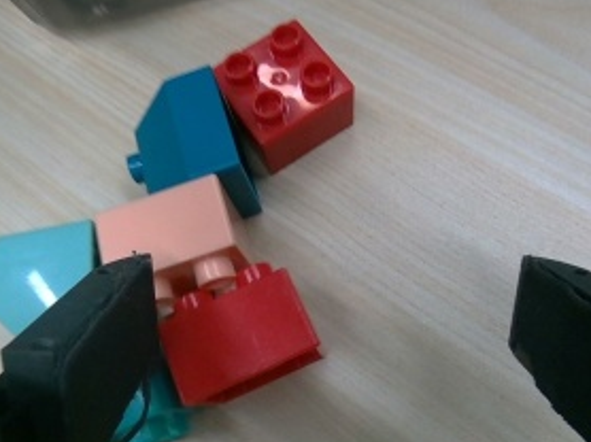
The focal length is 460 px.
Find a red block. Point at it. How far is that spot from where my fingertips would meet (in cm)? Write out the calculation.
Where the fingertips would meet: pixel (330, 284), depth ≈ 11.2 cm
Red block: pixel (239, 330), depth ≈ 10.0 cm
Ahead = object depth − fingertip depth = 10.0 − 11.2 = -1.2 cm
Right of the fingertips ≈ -2.1 cm
Down from the fingertips ≈ 0.9 cm
Total distance = √(ahead² + right² + down²) = √((-1.2)² + (-2.1)² + 0.9²) = 2.6 cm
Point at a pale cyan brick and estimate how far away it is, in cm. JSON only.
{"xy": [37, 275], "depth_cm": 10.9}
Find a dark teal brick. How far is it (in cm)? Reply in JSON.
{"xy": [192, 139], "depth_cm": 11.5}
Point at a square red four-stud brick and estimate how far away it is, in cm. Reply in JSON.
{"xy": [288, 90], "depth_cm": 13.1}
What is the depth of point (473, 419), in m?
0.12
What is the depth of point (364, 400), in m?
0.12
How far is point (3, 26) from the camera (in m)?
0.18
